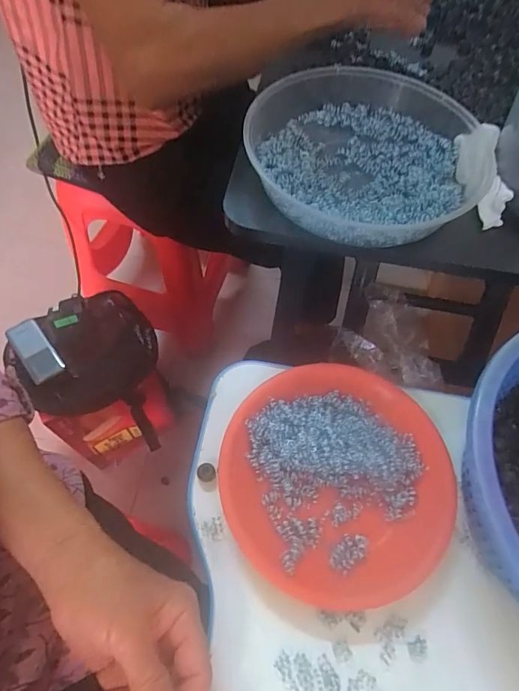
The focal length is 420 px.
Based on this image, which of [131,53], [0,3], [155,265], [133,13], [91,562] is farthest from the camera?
[155,265]

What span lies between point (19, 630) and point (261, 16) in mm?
618

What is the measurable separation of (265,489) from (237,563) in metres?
0.062

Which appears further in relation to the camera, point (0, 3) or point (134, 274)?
point (134, 274)

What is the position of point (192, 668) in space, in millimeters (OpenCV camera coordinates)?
(-42, 204, 264)

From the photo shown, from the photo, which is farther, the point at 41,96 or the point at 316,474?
the point at 41,96

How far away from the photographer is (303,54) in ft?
1.618

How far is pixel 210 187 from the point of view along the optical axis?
2.129 ft

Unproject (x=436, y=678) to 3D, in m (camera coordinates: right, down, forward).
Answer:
(0.130, 0.245, 0.309)

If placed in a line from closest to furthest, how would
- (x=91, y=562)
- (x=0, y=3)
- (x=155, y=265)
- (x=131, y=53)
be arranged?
(x=91, y=562) → (x=131, y=53) → (x=0, y=3) → (x=155, y=265)

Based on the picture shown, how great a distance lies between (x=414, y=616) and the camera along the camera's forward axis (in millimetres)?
324

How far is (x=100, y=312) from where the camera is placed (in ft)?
2.681

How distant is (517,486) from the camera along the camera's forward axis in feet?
1.086

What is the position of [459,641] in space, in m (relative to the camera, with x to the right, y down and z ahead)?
(0.153, 0.227, 0.322)

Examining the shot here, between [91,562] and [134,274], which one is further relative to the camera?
[134,274]

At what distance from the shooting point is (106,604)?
0.260m

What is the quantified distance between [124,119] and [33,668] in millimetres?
646

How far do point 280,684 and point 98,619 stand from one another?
0.474 ft

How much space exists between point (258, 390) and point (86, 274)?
2.343 ft

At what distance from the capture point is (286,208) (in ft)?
1.271

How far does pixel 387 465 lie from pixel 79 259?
0.837m

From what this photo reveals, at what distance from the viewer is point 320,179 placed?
0.410 meters

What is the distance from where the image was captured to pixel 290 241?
397 mm
